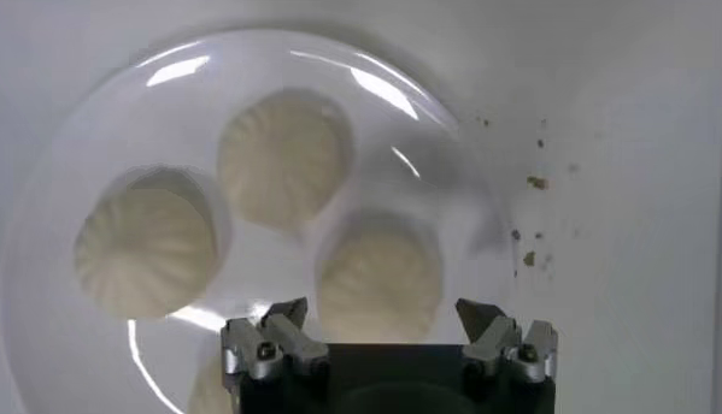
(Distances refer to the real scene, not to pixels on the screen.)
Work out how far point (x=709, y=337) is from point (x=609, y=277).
9.5 centimetres.
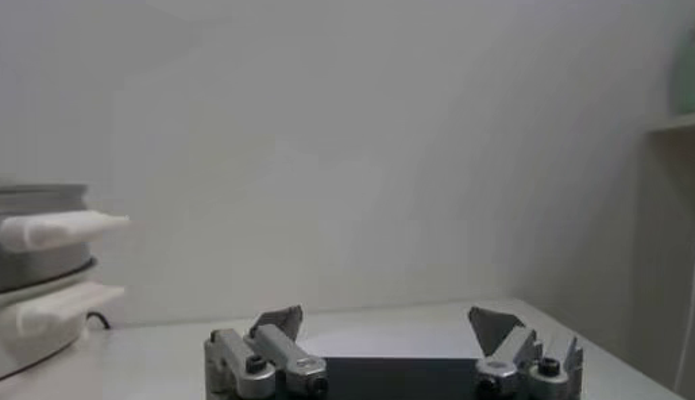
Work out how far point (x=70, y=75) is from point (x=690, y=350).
117.8 centimetres.
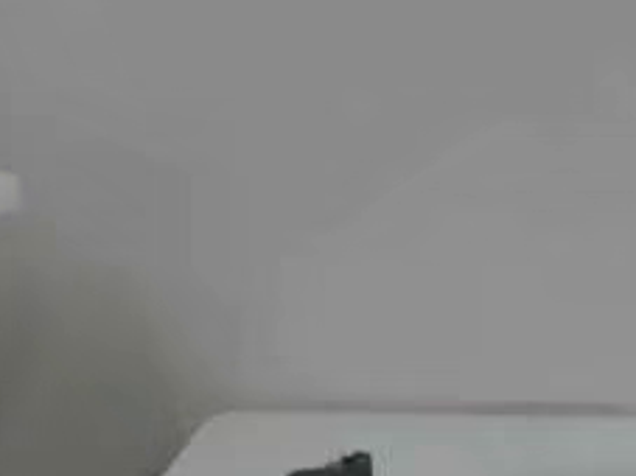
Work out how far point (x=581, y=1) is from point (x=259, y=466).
40.2 centimetres.
